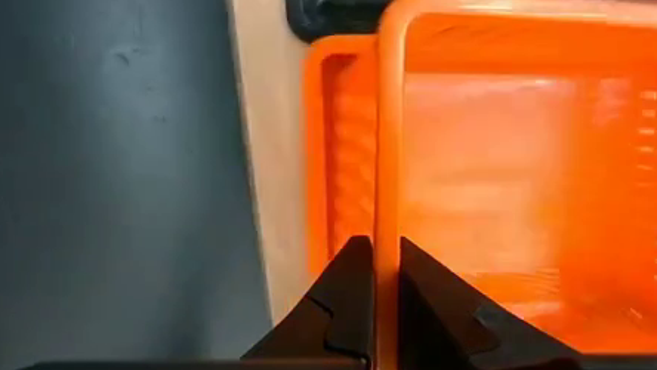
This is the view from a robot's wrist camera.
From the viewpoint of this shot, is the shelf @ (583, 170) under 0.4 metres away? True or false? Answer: true
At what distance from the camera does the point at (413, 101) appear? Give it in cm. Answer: about 18.1 centimetres
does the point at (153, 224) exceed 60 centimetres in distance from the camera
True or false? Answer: false
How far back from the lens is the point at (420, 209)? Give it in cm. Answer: about 18.8 centimetres
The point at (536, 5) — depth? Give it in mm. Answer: about 95 millimetres
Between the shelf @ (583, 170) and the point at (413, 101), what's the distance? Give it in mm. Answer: about 78 millimetres
